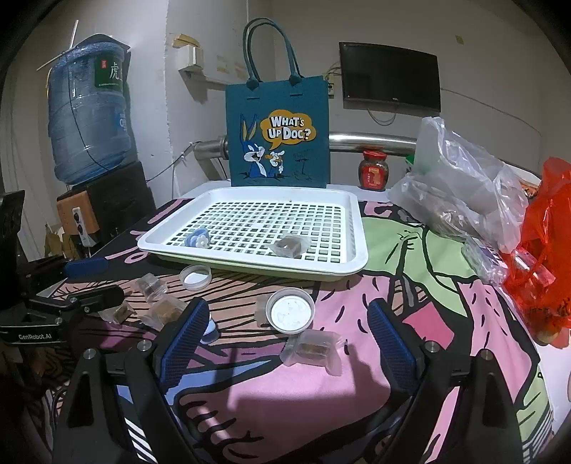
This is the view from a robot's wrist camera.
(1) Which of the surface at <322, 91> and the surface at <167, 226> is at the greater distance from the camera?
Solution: the surface at <322, 91>
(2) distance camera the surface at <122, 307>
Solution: 18.9 centimeters
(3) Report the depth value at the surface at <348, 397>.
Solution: 12.7 centimeters
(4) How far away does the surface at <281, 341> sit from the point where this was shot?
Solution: 18.1 centimeters
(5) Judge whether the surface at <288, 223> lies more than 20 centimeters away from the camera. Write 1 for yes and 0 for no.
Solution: 1
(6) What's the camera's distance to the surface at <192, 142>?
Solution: 62.5 centimeters
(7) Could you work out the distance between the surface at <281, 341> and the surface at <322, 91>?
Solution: 51.1 centimeters
